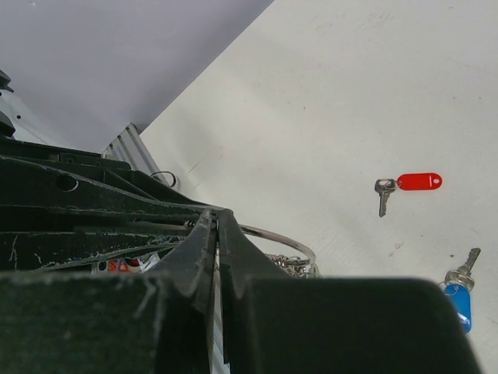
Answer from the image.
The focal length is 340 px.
[INFO] the red key at column 425, row 181 offset from the gripper tips along pointing direction: 17.6 centimetres
[INFO] the blue key at column 458, row 294 from gripper fingertips: 33.0 centimetres
[INFO] the red key at column 425, row 181 side-to-side offset from the fingertips: 25.3 centimetres right
